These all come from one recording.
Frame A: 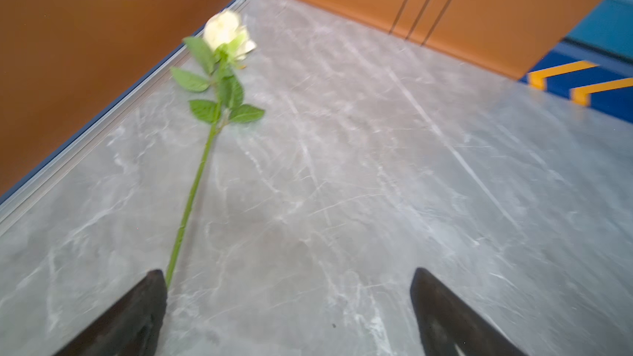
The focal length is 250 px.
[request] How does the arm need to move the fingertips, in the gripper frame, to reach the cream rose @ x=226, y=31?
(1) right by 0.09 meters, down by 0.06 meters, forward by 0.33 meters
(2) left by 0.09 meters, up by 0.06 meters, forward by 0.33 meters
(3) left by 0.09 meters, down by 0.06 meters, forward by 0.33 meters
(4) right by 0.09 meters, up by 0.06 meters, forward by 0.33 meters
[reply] 2
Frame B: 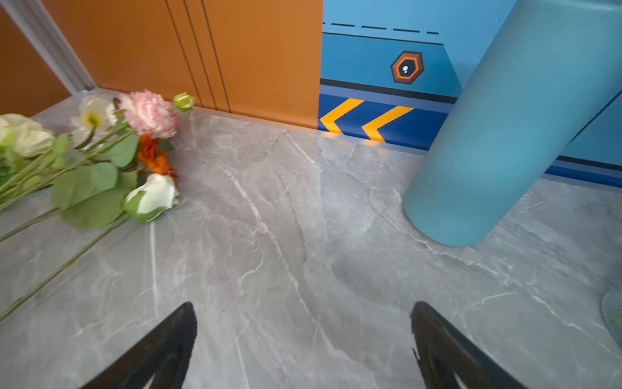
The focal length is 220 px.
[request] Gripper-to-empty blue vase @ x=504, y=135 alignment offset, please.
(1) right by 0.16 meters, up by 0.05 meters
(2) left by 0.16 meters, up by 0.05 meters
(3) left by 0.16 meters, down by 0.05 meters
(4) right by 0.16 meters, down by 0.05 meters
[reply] 1
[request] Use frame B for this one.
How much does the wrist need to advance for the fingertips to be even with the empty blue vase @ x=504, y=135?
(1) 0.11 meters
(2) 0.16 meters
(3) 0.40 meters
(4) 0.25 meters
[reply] 1
